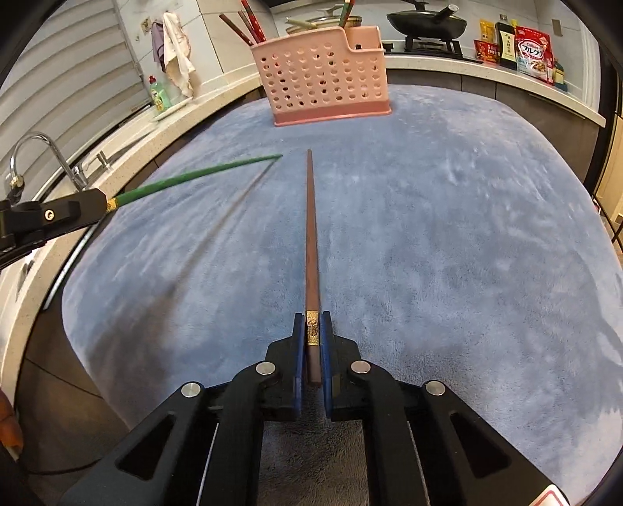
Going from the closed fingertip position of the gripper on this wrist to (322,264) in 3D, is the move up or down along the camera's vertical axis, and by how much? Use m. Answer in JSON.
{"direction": "up", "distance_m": 0.034}

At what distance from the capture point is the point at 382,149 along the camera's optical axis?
232 mm

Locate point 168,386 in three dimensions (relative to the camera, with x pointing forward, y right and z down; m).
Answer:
(0.121, -0.095, 0.082)

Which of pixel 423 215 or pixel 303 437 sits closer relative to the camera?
pixel 303 437

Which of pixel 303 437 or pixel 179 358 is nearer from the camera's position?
pixel 303 437

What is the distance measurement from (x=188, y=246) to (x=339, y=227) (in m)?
0.136

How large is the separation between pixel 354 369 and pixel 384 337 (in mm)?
50

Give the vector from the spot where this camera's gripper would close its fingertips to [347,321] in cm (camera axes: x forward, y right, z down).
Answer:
(0.1, 1.8, -0.3)

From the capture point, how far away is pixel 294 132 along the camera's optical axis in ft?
1.008

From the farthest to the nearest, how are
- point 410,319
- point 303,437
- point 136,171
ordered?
point 136,171, point 410,319, point 303,437

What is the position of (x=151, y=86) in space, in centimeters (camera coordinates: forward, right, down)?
(67.8, -72.4, -78.6)

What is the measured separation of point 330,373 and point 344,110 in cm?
34.9

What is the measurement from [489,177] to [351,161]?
141 mm

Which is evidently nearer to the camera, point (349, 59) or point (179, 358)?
point (179, 358)

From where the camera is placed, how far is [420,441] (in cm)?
5.5

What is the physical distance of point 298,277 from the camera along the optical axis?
15.4 cm

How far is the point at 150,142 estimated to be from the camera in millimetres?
387

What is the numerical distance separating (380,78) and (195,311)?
359mm

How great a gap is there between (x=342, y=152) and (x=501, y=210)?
0.563 feet

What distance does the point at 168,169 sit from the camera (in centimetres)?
35.2

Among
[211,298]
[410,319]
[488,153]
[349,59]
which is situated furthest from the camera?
[349,59]

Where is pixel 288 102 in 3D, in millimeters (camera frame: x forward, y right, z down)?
(307, -37, -240)

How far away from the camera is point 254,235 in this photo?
0.613ft

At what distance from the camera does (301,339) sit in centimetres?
9.9

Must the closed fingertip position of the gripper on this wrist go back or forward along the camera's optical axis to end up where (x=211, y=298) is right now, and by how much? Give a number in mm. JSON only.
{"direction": "forward", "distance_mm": 29}

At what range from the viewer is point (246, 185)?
0.239 meters

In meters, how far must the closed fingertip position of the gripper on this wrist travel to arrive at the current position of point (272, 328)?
0.025
